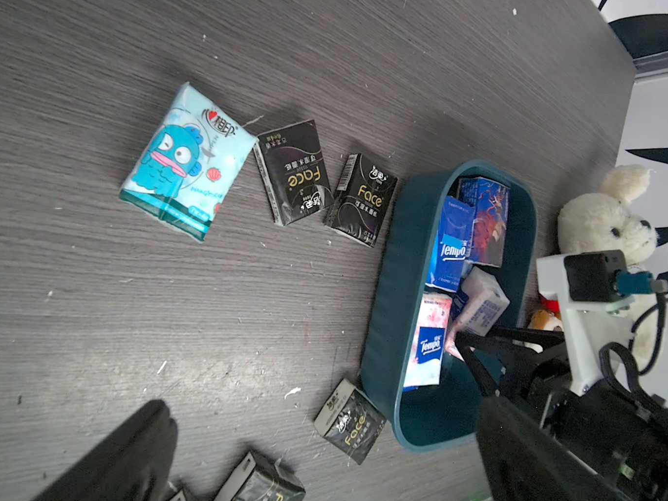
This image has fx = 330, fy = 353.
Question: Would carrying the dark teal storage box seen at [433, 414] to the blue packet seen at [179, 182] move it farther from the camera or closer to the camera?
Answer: closer

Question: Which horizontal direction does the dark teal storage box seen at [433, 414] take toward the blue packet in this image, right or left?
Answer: left

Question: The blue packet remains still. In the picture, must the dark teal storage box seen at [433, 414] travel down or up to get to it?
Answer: up

